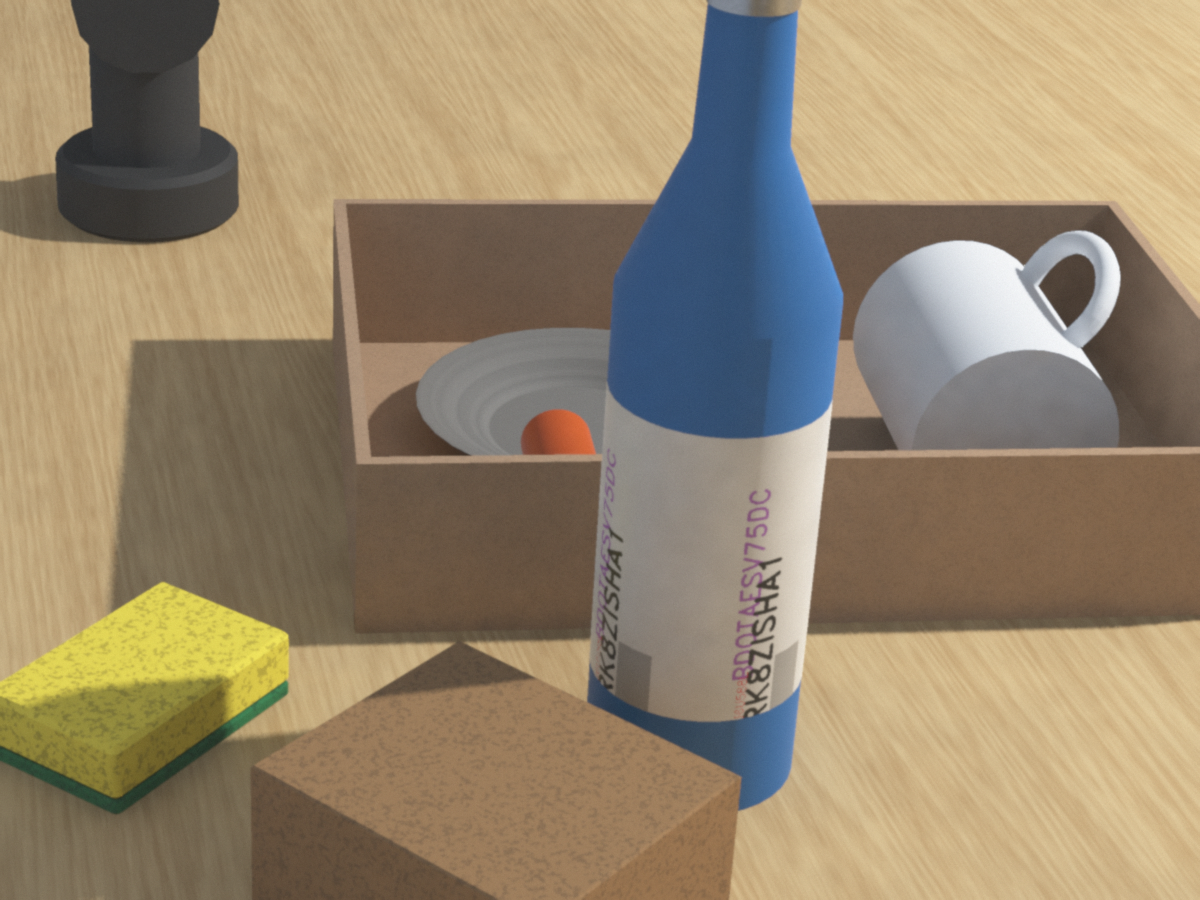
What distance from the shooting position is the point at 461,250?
116.7cm

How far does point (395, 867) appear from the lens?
738mm

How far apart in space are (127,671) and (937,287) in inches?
15.66

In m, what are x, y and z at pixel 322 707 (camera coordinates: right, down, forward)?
(-0.103, 0.095, 0.915)

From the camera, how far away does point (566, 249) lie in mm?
1174

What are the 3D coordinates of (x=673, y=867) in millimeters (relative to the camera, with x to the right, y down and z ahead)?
(23, 128, 759)

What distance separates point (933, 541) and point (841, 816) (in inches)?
5.75

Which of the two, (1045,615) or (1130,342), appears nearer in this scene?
(1045,615)

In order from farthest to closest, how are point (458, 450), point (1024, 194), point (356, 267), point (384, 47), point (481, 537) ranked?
1. point (384, 47)
2. point (1024, 194)
3. point (356, 267)
4. point (458, 450)
5. point (481, 537)

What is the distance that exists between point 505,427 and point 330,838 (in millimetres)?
377

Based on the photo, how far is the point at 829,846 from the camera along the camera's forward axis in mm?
857

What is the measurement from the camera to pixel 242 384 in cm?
114.4

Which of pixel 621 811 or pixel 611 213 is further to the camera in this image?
pixel 611 213

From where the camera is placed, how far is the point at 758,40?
0.759 metres

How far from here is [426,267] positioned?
46.02 inches

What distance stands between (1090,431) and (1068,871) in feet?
0.786

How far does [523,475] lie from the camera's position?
0.937m
